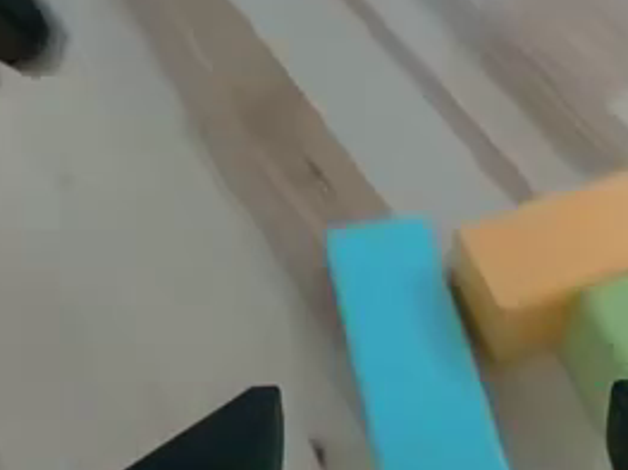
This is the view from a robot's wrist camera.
1. Would you say pixel column 540, row 273 or pixel column 622, row 466 is farther from the camera?
pixel column 540, row 273
2. How far is pixel column 409, row 299 from where the picture was taken, in inches?
8.1
3. How far are pixel column 27, row 370 and pixel column 409, row 299 from each other, in inches?
4.2
4. the camera and pixel column 27, row 370 more than 17 in apart? Write 1 for yes and 0 for no.
0
5. Depth-wise, pixel column 294, row 390 or pixel column 165, row 118: which comes first?
pixel column 294, row 390
6. how far away is pixel column 423, row 94 from the camera in this shot
Answer in inches.
10.7
